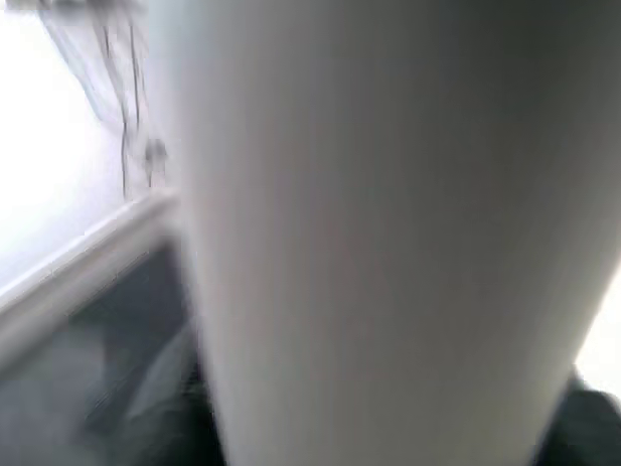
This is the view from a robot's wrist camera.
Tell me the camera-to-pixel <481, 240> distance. Pixel <481, 240> appears at a camera distance of 4.3 cm.
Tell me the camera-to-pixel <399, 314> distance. Pixel <399, 314> appears at a camera distance of 4.7 cm.
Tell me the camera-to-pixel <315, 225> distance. Pixel <315, 225> appears at a camera distance of 4.3 cm.
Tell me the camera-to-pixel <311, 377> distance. Pixel <311, 377> appears at a camera distance of 5.3 cm.
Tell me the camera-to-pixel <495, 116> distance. Pixel <495, 116> appears at a camera distance of 3.8 cm.
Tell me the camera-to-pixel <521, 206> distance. Pixel <521, 206> appears at a camera distance of 4.2 cm.
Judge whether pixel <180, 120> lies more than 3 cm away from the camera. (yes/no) Yes.
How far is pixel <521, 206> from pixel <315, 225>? Between pixel <521, 206> and pixel <315, 225>, the distance is 2.1 cm.
